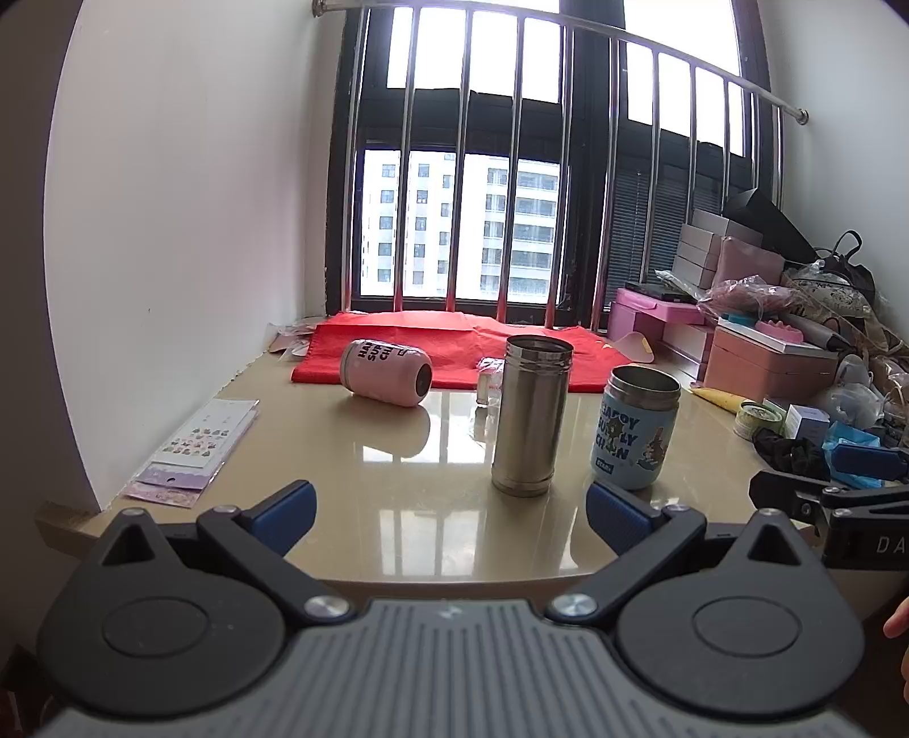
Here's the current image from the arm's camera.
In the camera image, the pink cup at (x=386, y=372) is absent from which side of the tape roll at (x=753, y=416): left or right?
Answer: right
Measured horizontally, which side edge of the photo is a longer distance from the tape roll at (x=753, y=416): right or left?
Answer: left
